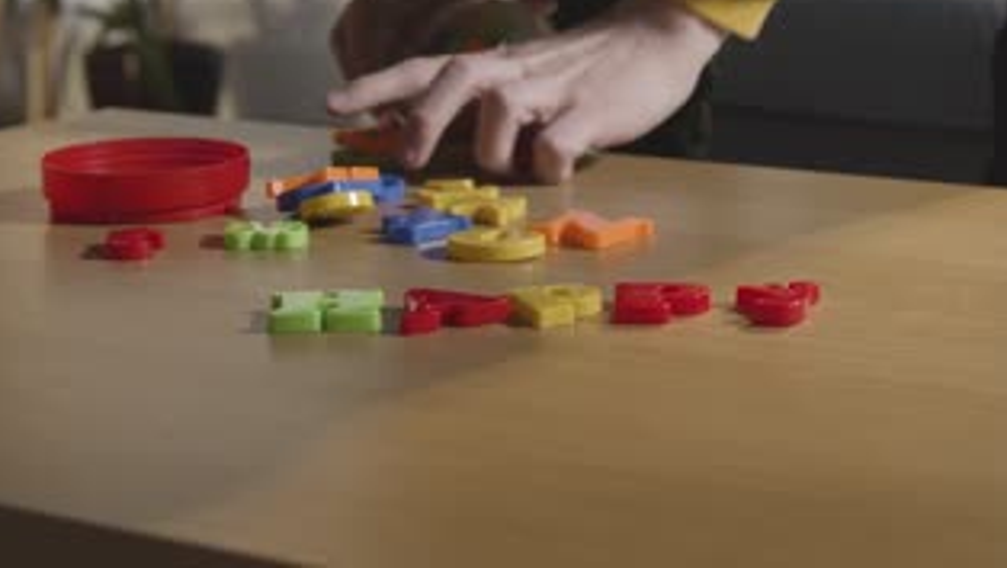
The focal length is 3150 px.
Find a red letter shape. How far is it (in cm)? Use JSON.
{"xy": [450, 309], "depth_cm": 120.4}
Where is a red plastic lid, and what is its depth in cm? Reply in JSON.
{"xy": [145, 181], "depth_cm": 135.6}
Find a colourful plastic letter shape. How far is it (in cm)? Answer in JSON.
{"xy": [370, 187], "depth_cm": 140.9}
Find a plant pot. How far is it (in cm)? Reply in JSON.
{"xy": [133, 91], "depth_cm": 374.9}
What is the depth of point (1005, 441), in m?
1.077
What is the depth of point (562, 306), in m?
1.205
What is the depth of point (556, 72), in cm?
142.8
